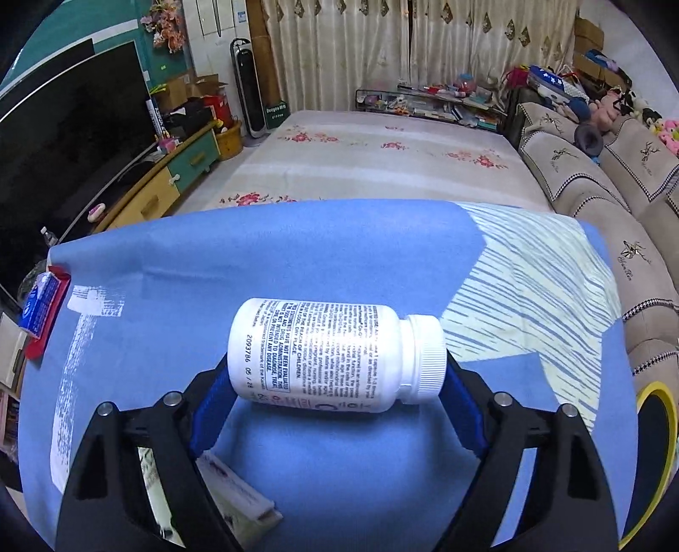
Tell me how far into the scene the white pill bottle near (331, 354) sits, measured from the camera.
a. 0.089 m b. 0.133 m

a. 0.089 m

Taking depth into account, what's the distance between point (246, 220) and the white pill bottle near (331, 354)?
a. 0.030 m b. 0.250 m c. 0.060 m d. 0.123 m

d. 0.123 m

What's the depth of point (256, 474) in this frame?
a. 0.063 m b. 0.027 m c. 0.097 m d. 0.041 m

c. 0.097 m

Between point (171, 126) and point (246, 220), which is at greater depth?
a. point (171, 126) b. point (246, 220)

a. point (171, 126)

camera to point (206, 123) distance pls
a. 2.152 m b. 1.507 m c. 1.054 m

b. 1.507 m

How long would a straight line from point (401, 429) to point (363, 99) be?
a. 1.344 m b. 0.748 m c. 2.415 m

c. 2.415 m

